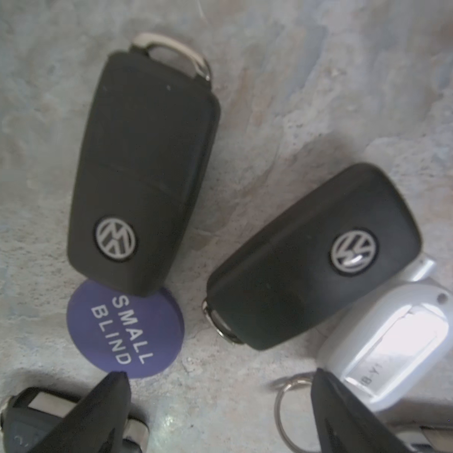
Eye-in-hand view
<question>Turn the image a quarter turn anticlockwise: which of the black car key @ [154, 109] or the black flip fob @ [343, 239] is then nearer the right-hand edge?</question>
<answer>the black flip fob</answer>
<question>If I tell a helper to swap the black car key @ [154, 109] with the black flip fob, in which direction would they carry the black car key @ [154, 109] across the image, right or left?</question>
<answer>right</answer>
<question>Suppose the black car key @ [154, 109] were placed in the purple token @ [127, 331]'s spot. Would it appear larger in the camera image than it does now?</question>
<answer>no</answer>
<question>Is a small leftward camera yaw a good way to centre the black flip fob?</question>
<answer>no</answer>
